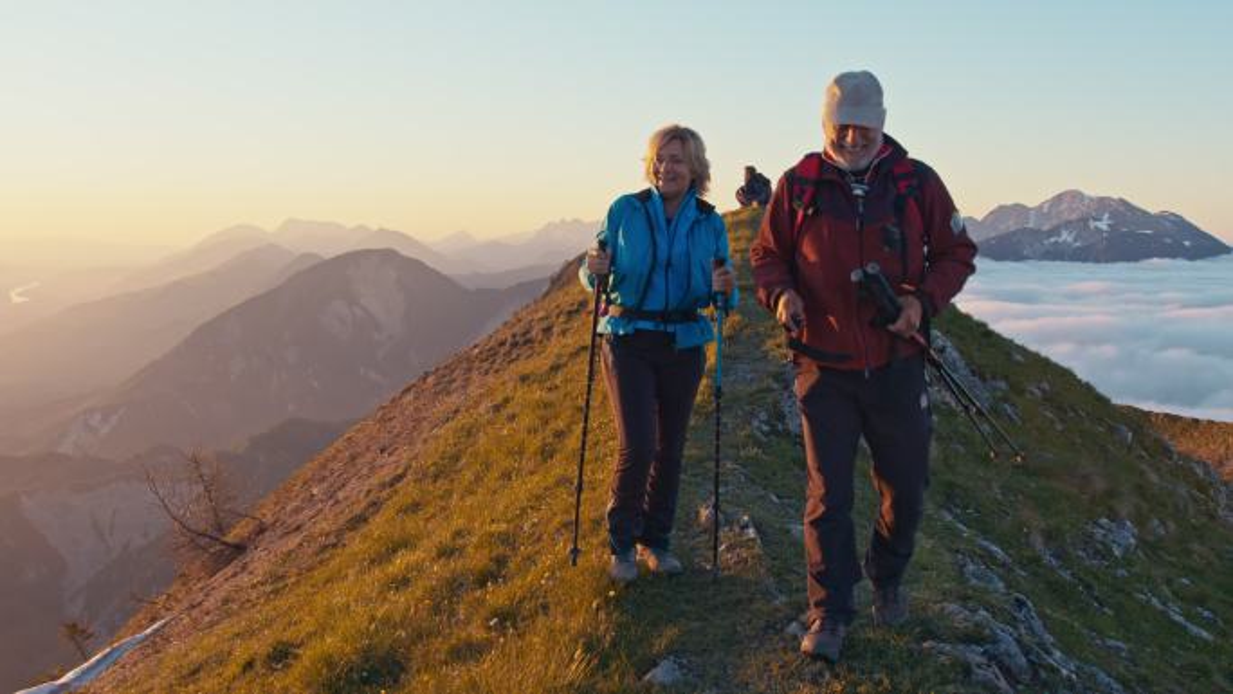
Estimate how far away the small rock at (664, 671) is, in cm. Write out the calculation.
Edges: (643, 676), (686, 676)
Real size: about 35.3 cm
Size in the image = 686 - 643 = 43 px
Focal length: about 790 px
Distance = focal length * real size / size in the image = 790 * 35.3 / 43 = 648.5 cm
